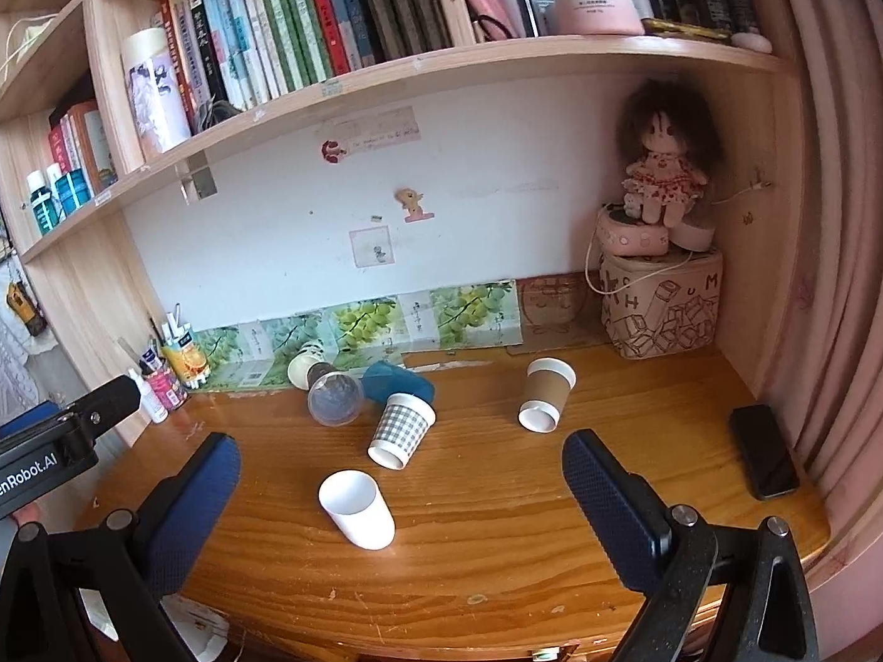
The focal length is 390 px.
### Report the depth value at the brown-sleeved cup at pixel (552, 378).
Roughly 18.9 in from the viewpoint.

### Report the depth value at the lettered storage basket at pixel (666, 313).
Roughly 19.4 in from the viewpoint.

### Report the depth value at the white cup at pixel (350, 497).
Roughly 14.5 in from the viewpoint.

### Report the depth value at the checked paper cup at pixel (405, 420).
Roughly 19.1 in from the viewpoint.

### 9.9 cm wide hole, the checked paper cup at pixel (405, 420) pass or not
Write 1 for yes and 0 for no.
1

